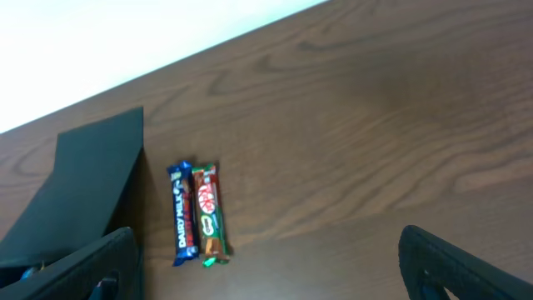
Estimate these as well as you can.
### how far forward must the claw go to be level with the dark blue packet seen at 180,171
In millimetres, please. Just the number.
287

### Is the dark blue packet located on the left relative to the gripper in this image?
Yes

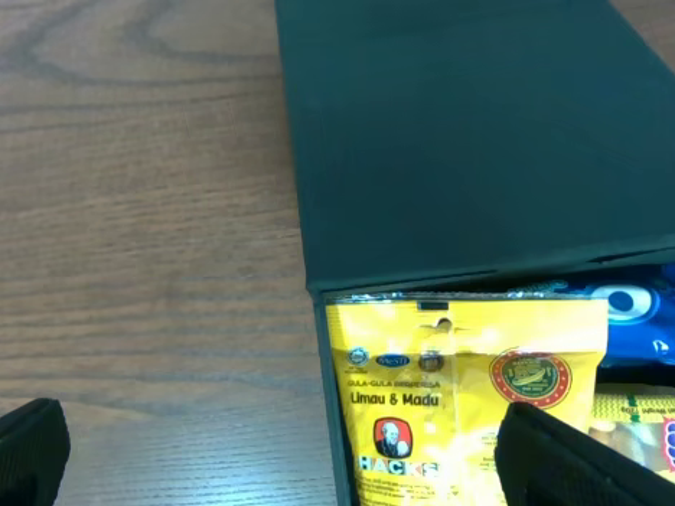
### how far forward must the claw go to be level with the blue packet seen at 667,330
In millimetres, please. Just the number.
115

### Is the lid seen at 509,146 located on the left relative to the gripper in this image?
No

